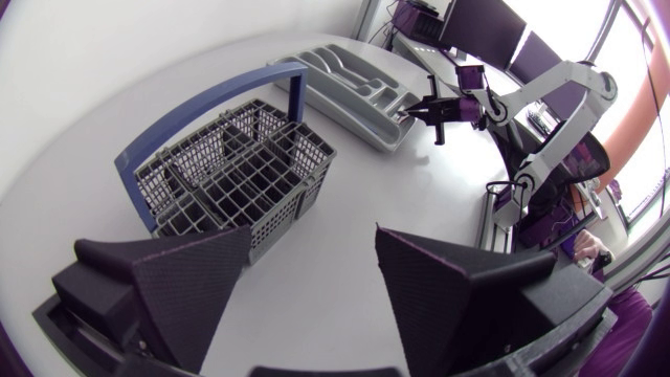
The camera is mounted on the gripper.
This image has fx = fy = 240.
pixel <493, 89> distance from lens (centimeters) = 113
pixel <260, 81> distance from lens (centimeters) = 19
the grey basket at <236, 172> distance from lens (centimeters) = 24
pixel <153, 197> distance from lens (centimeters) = 20
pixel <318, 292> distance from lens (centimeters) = 29
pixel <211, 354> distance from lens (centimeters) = 20
